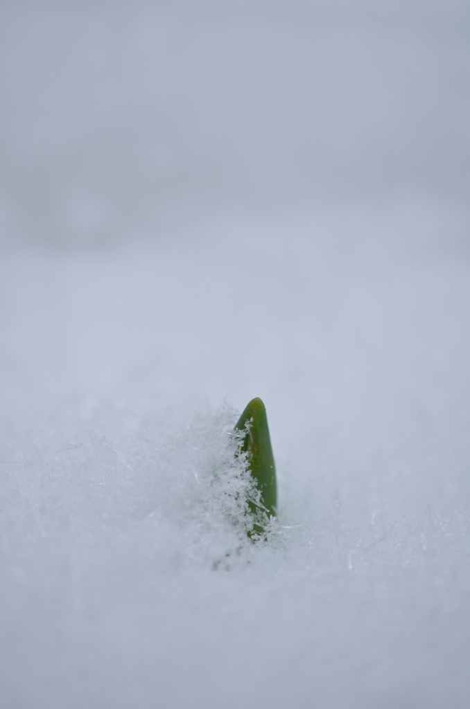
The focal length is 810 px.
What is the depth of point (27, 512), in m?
0.17
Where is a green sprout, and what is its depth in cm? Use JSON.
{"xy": [259, 463], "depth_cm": 17.0}
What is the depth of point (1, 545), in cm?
15.9
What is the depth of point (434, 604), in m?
0.15
